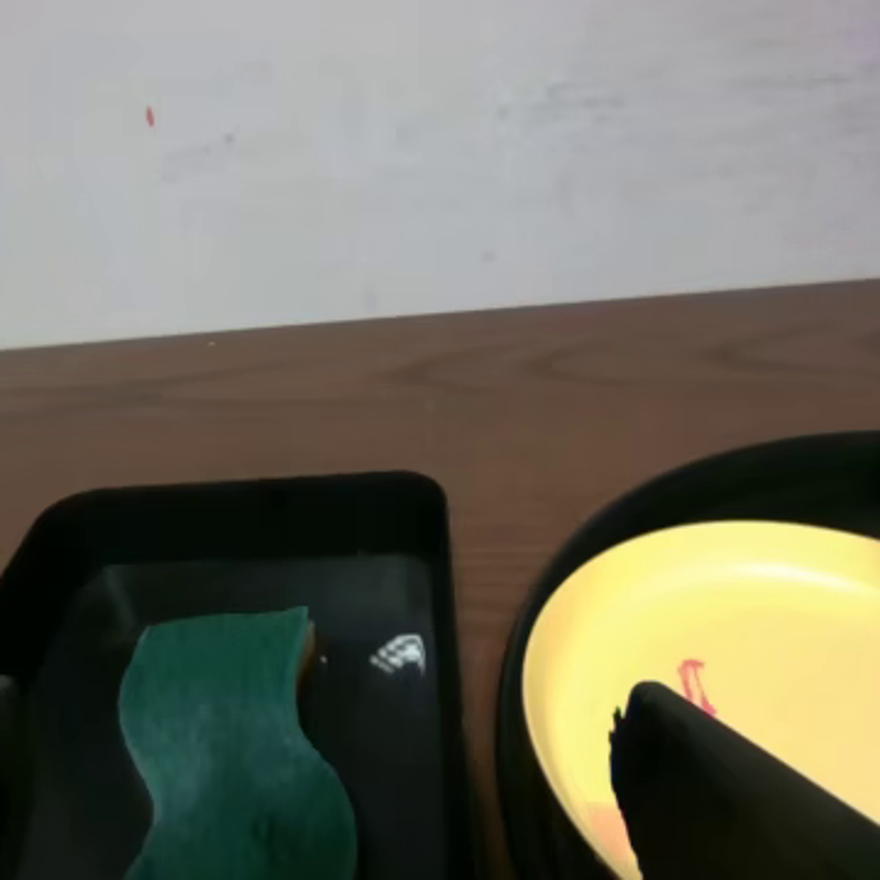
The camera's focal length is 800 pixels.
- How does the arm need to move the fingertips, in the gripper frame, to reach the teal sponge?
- Left: 0.8 inches, down: 5.1 inches, forward: 3.5 inches
